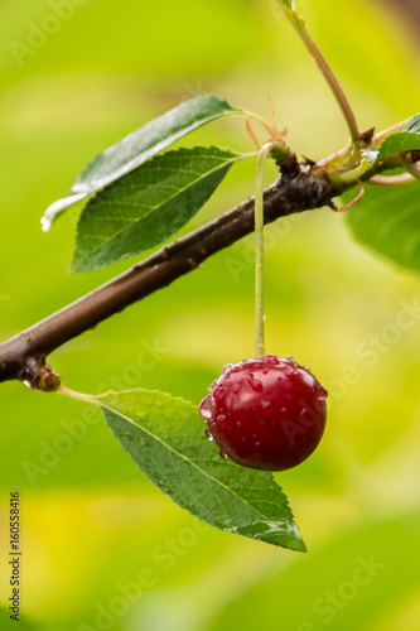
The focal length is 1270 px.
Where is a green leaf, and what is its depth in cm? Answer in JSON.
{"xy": [197, 467], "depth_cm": 21.3}
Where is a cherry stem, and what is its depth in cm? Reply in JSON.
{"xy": [259, 254], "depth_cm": 20.1}
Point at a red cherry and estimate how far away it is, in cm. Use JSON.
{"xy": [265, 413], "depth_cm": 19.2}
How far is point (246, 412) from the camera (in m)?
0.192
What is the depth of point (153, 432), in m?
0.220
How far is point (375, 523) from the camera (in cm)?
25.7
